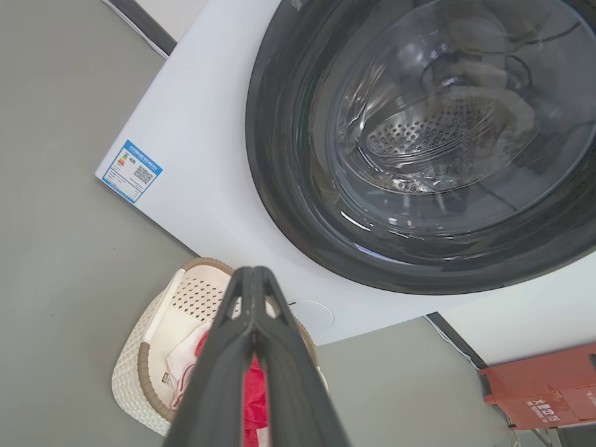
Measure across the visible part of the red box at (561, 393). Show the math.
Real size ≈ 28.2 cm
Edge pixels: (552, 352), (568, 425)
Size in pixels = √((568 - 552)² + (425 - 352)²) = 75 px
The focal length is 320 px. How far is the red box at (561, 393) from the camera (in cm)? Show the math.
Depth = focal length · real size / size in pixels = 320 · 28.2 / 75 = 120.3 cm
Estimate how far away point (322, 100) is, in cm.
39.3
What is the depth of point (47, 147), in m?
0.561
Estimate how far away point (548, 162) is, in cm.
38.8
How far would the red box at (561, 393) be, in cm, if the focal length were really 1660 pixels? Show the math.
Depth = focal length · real size / size in pixels = 1660 · 28.2 / 75 = 624.2 cm
